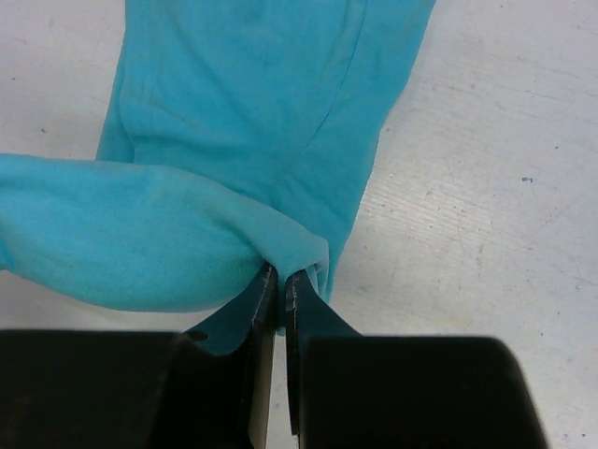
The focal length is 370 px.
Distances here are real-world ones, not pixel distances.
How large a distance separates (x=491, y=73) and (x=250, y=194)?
180 millimetres

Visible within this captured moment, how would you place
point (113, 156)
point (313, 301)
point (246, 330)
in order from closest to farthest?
point (246, 330), point (313, 301), point (113, 156)

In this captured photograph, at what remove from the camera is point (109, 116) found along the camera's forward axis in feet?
0.86

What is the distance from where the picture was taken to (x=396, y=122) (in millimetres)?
249

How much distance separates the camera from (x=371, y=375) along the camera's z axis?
0.03m

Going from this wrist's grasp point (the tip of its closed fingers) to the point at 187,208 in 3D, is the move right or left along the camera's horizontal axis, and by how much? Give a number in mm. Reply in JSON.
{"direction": "left", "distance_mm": 40}

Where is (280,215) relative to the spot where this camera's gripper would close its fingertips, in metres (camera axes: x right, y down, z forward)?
(-0.001, -0.023, 0.005)

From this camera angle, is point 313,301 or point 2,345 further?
point 313,301

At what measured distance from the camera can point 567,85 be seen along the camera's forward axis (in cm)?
23.6

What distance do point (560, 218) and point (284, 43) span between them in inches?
8.42

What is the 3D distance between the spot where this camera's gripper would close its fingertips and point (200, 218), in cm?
4.1

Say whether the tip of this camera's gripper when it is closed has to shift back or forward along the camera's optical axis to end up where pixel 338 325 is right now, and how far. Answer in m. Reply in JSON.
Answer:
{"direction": "back", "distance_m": 0.065}

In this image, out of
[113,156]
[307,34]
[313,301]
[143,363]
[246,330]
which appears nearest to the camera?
[143,363]

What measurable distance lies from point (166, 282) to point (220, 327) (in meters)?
0.08

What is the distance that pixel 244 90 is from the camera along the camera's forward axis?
0.803ft

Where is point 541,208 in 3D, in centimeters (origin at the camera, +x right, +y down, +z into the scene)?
(16.0, -1.4, 23.9)

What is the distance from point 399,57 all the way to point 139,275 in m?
0.20

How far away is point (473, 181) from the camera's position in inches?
9.60

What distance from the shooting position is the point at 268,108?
0.795 feet

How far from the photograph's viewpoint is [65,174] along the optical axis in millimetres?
161

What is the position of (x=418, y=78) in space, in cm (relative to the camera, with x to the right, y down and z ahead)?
(8.1, -10.3, 24.7)

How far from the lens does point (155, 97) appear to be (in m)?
0.25

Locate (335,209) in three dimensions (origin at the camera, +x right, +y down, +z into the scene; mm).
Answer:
(25, -14, 247)

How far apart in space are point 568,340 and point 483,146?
0.14m

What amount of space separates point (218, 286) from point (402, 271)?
0.14 metres

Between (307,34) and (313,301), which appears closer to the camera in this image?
(313,301)

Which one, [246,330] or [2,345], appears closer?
[2,345]
